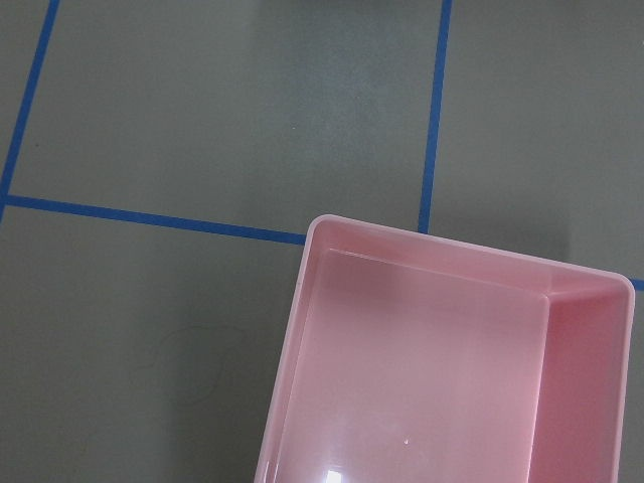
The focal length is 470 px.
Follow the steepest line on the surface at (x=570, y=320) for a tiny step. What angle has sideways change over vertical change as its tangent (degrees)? Roughly 3 degrees.
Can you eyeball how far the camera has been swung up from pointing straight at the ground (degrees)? Roughly 9 degrees.
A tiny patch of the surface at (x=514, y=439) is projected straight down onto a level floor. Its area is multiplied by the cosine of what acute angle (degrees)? Roughly 1 degree.
